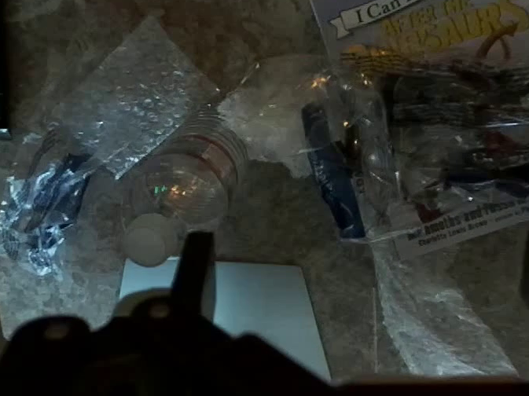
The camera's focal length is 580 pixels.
Considering the gripper fingers open to 0.1 m, is the bottle @ (182, 182) narrow enough to fit between them?
Answer: Yes.
In image coordinates, must the white cap @ (151, 243) move up or down to reach the bottle @ (182, 182)?
Answer: up
Which way, right or left, should the bottle @ (182, 182) be shifted to be centred horizontally in the image?
Answer: right
